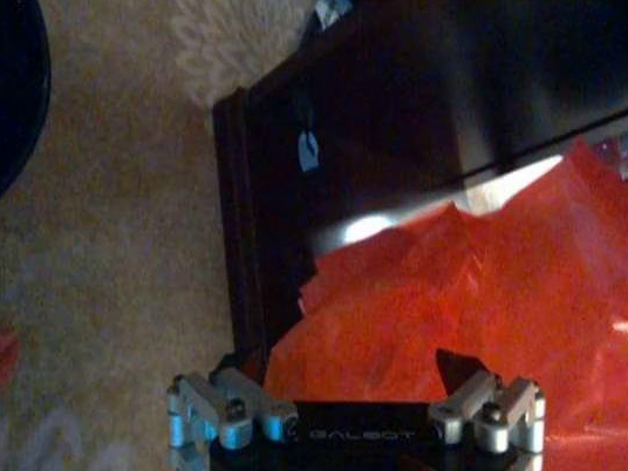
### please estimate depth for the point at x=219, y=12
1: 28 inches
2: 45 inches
1

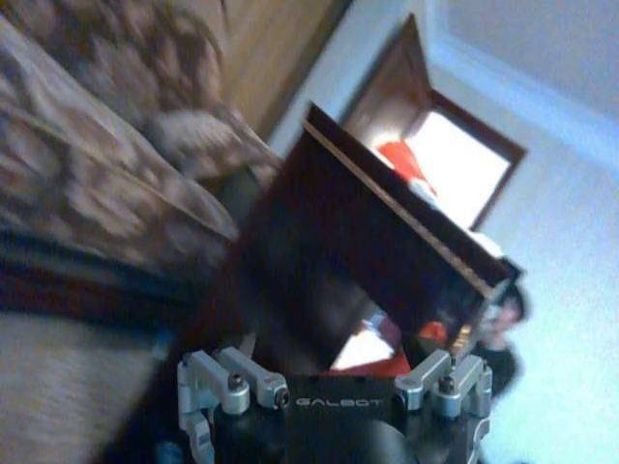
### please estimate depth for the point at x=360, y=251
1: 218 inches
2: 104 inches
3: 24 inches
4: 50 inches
3

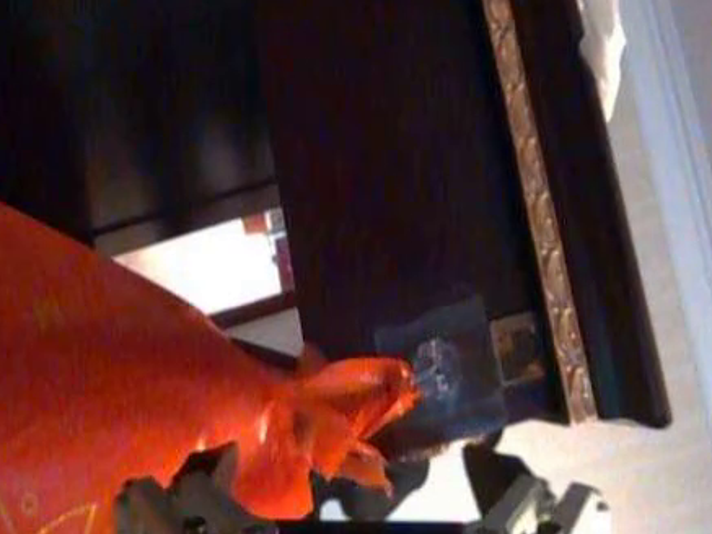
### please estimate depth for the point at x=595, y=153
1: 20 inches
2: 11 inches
2

